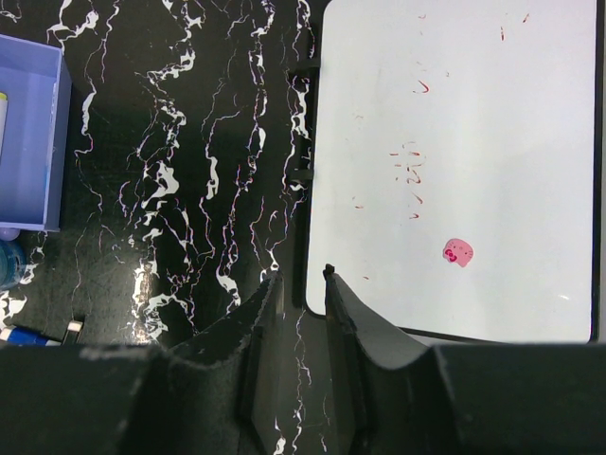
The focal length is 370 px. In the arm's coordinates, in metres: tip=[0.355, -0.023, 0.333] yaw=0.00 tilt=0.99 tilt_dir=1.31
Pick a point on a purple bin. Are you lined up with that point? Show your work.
Purple bin: pixel (34, 76)
Spot straight below the gripper: (208, 266)
Gap right in the picture ≈ -0.181 m
Gap up in the picture ≈ 0.201 m
Picture right, in the arm's axes = (cos(yaw), sin(yaw)) = (cos(0.00), sin(0.00)) = (1.000, 0.000)
Picture up, in the arm's axes = (-sin(yaw), cos(yaw)) = (0.000, 1.000)
Move = gap right * picture right + gap up * picture up = -0.181 * (1.000, 0.000) + 0.201 * (0.000, 1.000) = (-0.181, 0.201) m
New position = tip + move = (0.355, -0.023) + (-0.181, 0.201) = (0.174, 0.178) m
Length of the move = sqrt((-0.181)^2 + 0.201^2) = 0.270 m
Lined up (within 0.02 m)? 0.270 >= 0.02, so no
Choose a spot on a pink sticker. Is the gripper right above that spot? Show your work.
Pink sticker: pixel (457, 251)
Spot straight below the gripper: (208, 266)
Gap right in the picture ≈ 0.228 m
Gap up in the picture ≈ 0.013 m
Picture right, in the arm's axes = (cos(yaw), sin(yaw)) = (cos(0.00), sin(0.00)) = (1.000, 0.000)
Picture up, in the arm's axes = (-sin(yaw), cos(yaw)) = (0.000, 1.000)
Move = gap right * picture right + gap up * picture up = 0.228 * (1.000, 0.000) + 0.013 * (0.000, 1.000) = (0.228, 0.013) m
New position = tip + move = (0.355, -0.023) + (0.228, 0.013) = (0.583, -0.010) m
Length of the move = sqrt(0.228^2 + 0.013^2) = 0.228 m
Lined up (within 0.02 m)? 0.228 >= 0.02, so no
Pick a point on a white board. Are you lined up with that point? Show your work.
White board: pixel (464, 97)
Spot straight below the gripper: (208, 266)
Gap right in the picture ≈ 0.240 m
Gap up in the picture ≈ 0.174 m
Picture right, in the arm's axes = (cos(yaw), sin(yaw)) = (cos(0.00), sin(0.00)) = (1.000, 0.000)
Picture up, in the arm's axes = (-sin(yaw), cos(yaw)) = (0.000, 1.000)
Move = gap right * picture right + gap up * picture up = 0.240 * (1.000, 0.000) + 0.174 * (0.000, 1.000) = (0.240, 0.174) m
New position = tip + move = (0.355, -0.023) + (0.240, 0.174) = (0.595, 0.151) m
Length of the move = sqrt(0.240^2 + 0.174^2) = 0.296 m
Lined up (within 0.02 m)? 0.296 >= 0.02, so no
